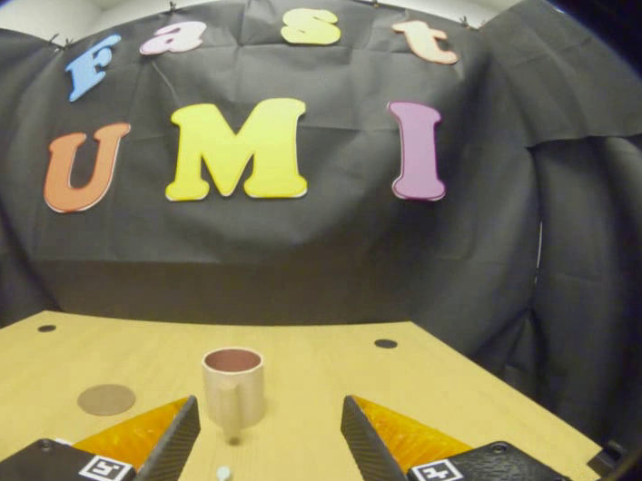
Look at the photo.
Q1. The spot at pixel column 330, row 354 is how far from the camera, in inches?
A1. 20.6

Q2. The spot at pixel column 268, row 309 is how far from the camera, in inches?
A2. 27.0

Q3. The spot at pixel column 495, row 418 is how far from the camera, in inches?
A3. 11.1

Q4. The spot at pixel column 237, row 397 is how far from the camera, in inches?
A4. 9.8

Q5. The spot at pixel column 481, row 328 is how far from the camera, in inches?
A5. 29.2

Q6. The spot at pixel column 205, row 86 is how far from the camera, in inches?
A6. 27.1

